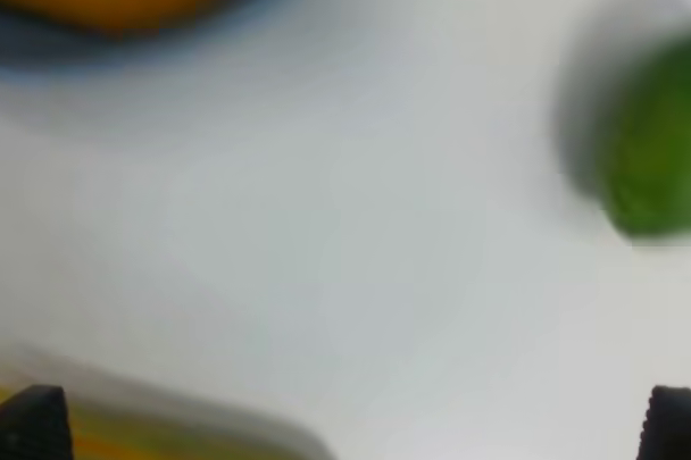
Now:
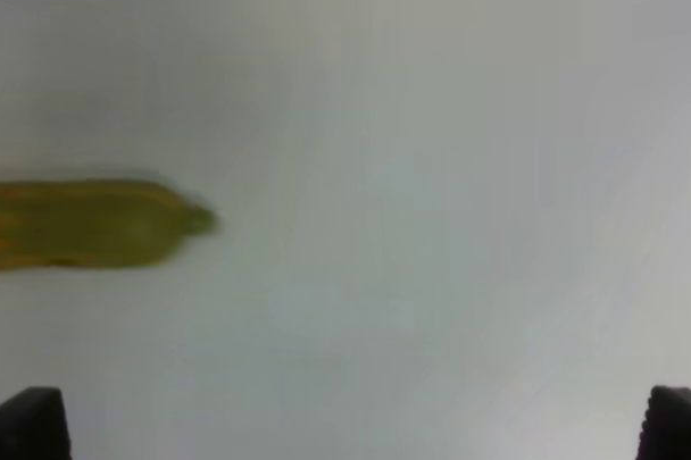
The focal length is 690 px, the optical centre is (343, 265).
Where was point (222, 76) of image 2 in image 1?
[463, 353]
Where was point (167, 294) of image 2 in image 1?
out of view
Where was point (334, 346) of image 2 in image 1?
out of view
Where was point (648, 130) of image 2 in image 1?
out of view
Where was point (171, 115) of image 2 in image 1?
[377, 383]
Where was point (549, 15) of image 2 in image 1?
out of view
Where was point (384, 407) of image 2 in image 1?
out of view
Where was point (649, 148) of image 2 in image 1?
out of view
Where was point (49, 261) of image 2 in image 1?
out of view
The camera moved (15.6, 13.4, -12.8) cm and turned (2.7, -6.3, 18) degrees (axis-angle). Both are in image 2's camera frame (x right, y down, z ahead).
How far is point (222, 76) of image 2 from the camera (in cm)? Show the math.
In image 1: (463, 353)
Lens distortion: small
Corrected for the turn = (463, 353) rotated by (-2.7, 6.3, -18) degrees = (570, 334)
Disparity in x = 570 - 222 = 348 px
Pixels from centre = 570 - 343 = 227 px
Depth = (focal length * move right - pixels from centre * move ahead) / disparity = (690 * 15.6 - 227 * (-12.8)) / 348 = (10764 - (-2905.6)) / 348 = 13669.6 / 348 = 39.3 cm
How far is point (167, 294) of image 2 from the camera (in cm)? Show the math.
In image 1: out of view, so can't triangulate
Estimated depth ~ 39.8 cm
